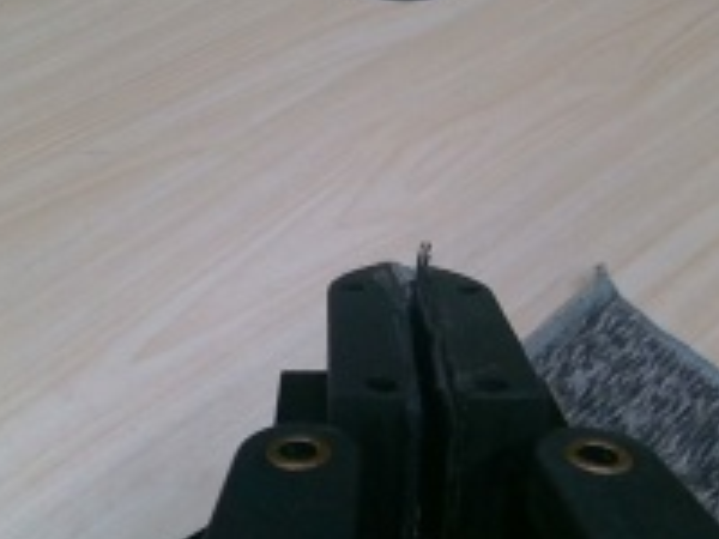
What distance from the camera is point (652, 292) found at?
0.777 ft

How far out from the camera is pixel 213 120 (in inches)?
10.63

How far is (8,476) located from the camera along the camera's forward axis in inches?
8.03

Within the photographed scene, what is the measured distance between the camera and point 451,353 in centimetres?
8.7

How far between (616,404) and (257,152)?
0.14 m

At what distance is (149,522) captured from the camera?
0.20 m

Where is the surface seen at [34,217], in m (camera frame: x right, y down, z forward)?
(-0.104, -0.017, 0.248)

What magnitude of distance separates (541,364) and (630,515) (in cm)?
15.9

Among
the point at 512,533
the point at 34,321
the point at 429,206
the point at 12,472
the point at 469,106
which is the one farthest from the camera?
the point at 469,106

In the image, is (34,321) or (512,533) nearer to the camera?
(512,533)

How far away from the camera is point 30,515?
199mm

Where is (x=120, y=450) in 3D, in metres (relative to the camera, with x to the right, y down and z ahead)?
(-0.065, 0.049, 0.208)

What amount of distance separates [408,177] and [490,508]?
18.7 cm

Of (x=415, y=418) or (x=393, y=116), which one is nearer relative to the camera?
(x=415, y=418)

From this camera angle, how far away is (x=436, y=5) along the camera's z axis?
301 millimetres

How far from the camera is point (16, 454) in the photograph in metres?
0.21

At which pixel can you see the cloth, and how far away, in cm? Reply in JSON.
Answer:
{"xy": [688, 418], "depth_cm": 21.3}

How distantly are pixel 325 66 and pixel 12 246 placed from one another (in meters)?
0.12
